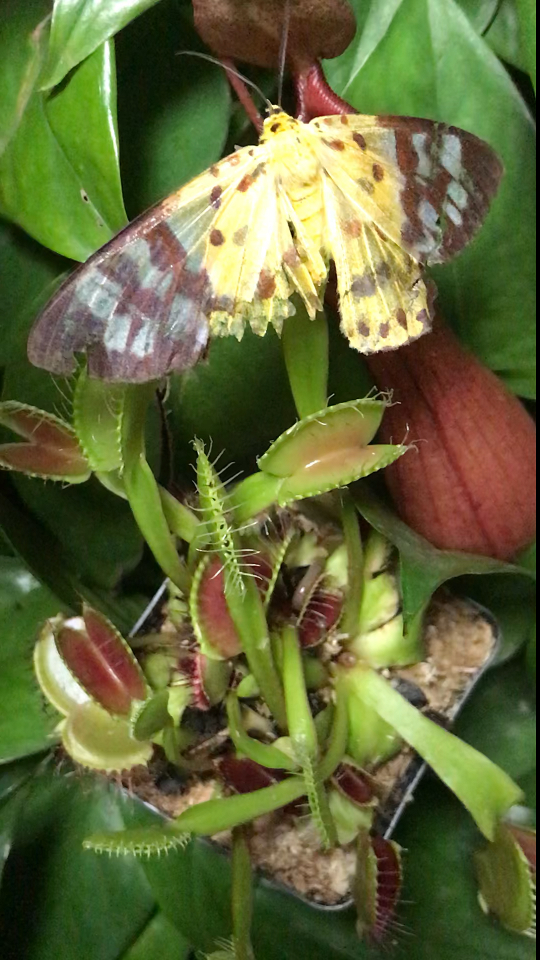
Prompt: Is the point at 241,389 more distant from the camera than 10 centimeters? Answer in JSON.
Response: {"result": true}

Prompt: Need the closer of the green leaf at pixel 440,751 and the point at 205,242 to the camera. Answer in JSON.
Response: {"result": "point at 205,242"}

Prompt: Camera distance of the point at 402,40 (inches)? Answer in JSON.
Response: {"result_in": 9.5}

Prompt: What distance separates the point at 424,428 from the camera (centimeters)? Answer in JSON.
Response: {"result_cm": 23.2}

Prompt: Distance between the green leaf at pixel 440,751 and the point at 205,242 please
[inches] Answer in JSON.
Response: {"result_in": 4.1}

